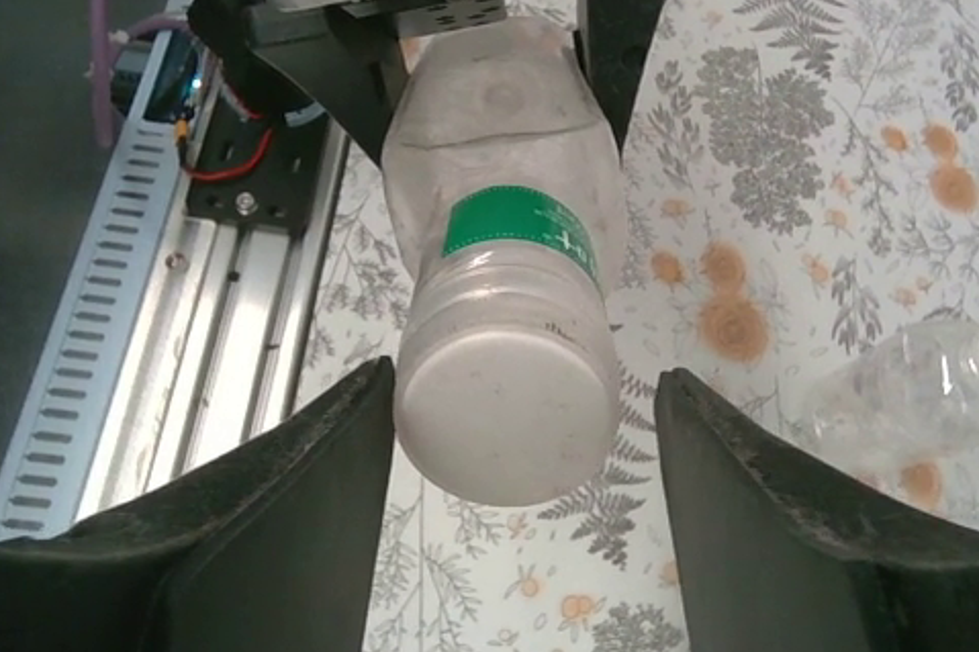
A crop window is centered on the aluminium rail located at (182, 344). To re-center it on the white cap located at (505, 405), which way should it slide, right or left?
Right
If depth keying removed only the more distant of the aluminium rail located at (182, 344) and the white cap located at (505, 405), would the white cap located at (505, 405) disappear from the picture?
No
If the image were flipped horizontally, which would be further left, the white cap located at (505, 405) or the aluminium rail located at (182, 344)?
The white cap
